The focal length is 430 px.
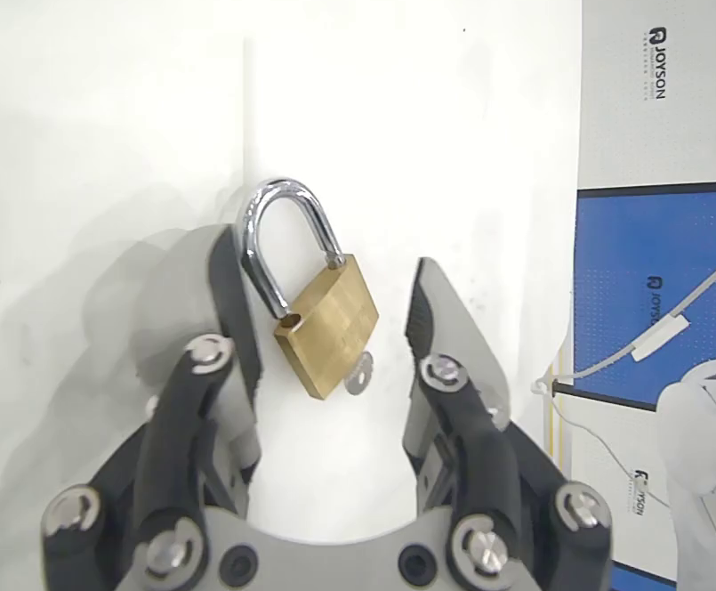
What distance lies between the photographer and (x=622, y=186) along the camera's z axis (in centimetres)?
260.6

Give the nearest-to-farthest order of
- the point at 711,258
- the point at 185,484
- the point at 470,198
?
the point at 185,484 < the point at 470,198 < the point at 711,258

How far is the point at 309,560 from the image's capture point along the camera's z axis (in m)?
0.062

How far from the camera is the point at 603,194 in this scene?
2.658 m

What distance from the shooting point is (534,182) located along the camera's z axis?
395 millimetres

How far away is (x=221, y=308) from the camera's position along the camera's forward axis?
104 mm

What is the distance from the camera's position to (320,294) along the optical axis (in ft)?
0.501

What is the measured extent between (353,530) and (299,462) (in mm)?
68

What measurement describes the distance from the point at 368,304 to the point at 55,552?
5.01 inches

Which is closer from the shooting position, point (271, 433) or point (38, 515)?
point (38, 515)

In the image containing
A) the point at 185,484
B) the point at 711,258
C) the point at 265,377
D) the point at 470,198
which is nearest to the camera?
the point at 185,484

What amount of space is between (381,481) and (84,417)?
167mm

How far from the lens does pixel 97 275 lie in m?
0.103

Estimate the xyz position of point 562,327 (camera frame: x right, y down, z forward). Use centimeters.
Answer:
(27.5, 4.4, 58.3)

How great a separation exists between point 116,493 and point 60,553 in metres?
0.012

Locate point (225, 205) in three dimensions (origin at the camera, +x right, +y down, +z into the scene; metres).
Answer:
(-0.042, -0.028, 0.131)

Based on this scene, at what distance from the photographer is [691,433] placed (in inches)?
11.19

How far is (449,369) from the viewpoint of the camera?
0.096 meters

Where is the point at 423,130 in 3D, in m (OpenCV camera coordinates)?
(0.035, -0.087, 0.222)

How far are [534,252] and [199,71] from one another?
1.233 feet

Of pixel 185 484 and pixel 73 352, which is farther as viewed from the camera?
pixel 73 352

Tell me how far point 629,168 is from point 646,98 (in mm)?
405
